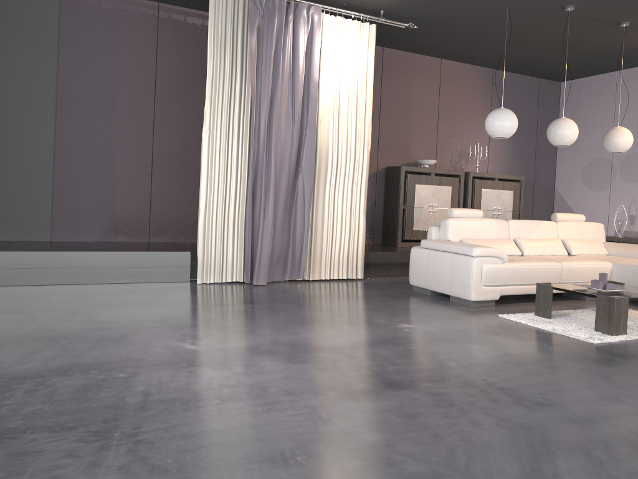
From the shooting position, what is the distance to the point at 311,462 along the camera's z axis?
1.84 m

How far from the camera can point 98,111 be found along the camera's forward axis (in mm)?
5974

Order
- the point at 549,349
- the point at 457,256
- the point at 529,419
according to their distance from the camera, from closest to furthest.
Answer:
the point at 529,419 < the point at 549,349 < the point at 457,256

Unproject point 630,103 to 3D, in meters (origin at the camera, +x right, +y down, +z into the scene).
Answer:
(4.52, -1.58, 8.01)

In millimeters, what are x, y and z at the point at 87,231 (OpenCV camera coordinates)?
(-2505, 211, 5972)

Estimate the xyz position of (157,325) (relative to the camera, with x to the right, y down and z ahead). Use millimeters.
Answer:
(-1063, 742, 3627)

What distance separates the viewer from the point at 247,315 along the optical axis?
13.3ft

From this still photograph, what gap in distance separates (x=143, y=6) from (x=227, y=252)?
295 cm

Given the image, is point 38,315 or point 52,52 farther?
point 52,52

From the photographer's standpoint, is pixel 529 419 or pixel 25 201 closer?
pixel 529 419

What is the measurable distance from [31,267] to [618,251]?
603cm

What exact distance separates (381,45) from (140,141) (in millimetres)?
3462

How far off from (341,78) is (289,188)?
1363mm

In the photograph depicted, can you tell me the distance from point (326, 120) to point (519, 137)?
13.8 ft

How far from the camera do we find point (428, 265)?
5.30 m

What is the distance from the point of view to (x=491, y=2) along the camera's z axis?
5726 mm

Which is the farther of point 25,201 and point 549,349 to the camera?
point 25,201

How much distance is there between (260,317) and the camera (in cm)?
402

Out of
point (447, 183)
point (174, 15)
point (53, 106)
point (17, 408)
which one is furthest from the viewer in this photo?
point (447, 183)

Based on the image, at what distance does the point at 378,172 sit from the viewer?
7.60 m

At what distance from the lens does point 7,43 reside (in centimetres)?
558

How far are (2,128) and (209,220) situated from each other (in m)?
2.34

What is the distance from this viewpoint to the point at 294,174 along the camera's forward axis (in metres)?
5.71
